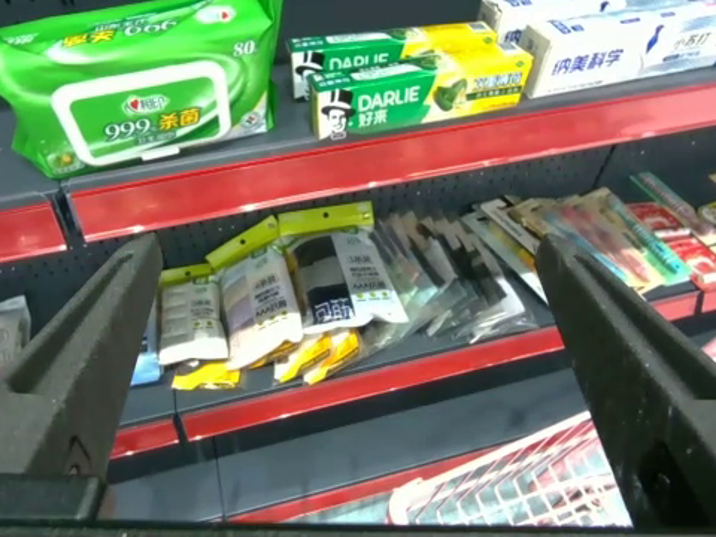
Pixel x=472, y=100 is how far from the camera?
0.419 meters
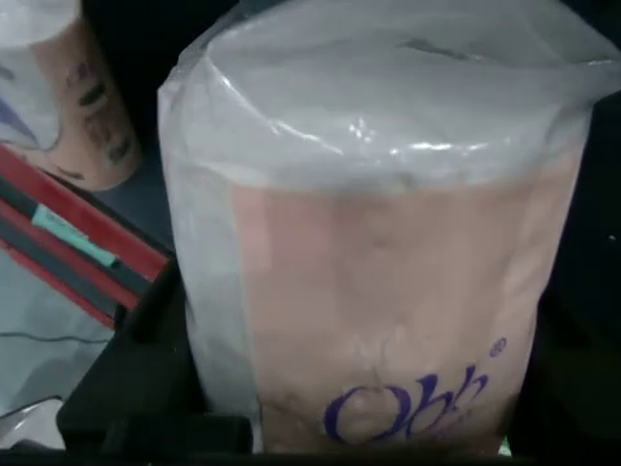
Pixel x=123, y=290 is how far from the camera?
0.761 meters
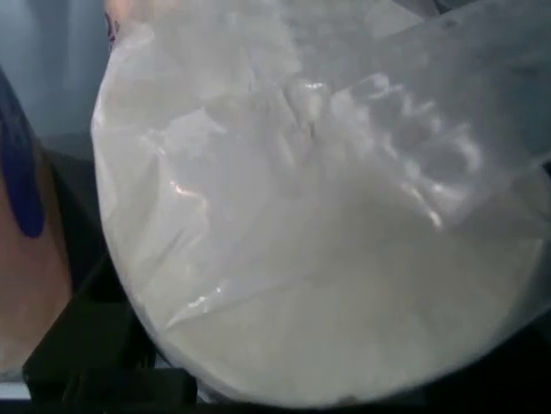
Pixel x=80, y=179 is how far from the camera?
0.244 meters
